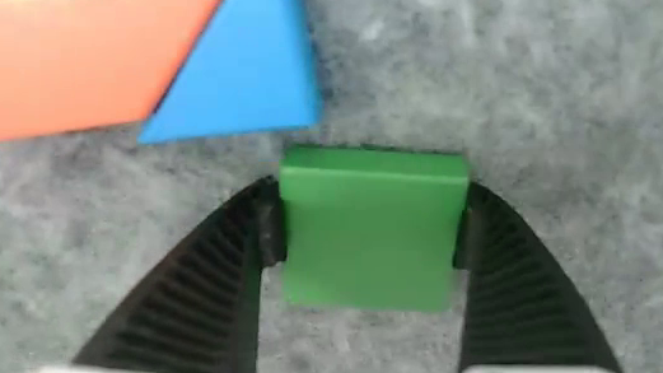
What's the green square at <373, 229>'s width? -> Approx. 3.3 centimeters
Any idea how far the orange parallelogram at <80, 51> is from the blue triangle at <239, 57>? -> Approx. 2.6 centimeters
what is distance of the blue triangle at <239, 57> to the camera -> Approx. 9.7 centimeters
